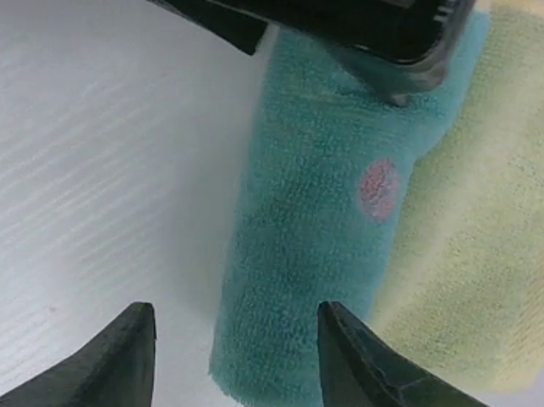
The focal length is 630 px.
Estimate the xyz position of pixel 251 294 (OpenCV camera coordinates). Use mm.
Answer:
(-5, 24, 162)

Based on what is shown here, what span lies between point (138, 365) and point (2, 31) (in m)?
0.109

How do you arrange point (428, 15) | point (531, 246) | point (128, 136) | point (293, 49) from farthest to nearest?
1. point (531, 246)
2. point (128, 136)
3. point (293, 49)
4. point (428, 15)

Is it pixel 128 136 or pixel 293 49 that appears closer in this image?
pixel 293 49

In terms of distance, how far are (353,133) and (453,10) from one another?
74 millimetres

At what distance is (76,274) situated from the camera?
192 mm

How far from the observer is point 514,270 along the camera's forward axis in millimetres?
212

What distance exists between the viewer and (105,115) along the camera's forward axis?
0.604 feet

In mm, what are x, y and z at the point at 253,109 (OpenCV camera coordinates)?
(-6, -29, 194)

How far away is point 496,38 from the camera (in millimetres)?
195

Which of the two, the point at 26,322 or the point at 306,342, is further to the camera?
the point at 26,322

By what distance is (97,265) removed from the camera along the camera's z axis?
7.59 inches

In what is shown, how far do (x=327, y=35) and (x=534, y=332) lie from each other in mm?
166

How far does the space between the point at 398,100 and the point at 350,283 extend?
48 mm

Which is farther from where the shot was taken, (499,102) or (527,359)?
(527,359)

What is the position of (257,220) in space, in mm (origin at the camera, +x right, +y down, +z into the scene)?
(-4, 5, 162)

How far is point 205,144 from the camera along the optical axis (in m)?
0.193

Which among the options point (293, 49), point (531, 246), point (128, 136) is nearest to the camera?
point (293, 49)

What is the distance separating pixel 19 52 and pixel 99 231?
0.184 feet

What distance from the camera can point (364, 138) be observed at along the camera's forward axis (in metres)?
0.159

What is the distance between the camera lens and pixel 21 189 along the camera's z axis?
0.183 metres

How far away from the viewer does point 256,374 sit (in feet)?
0.531

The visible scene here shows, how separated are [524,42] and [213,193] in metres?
0.104
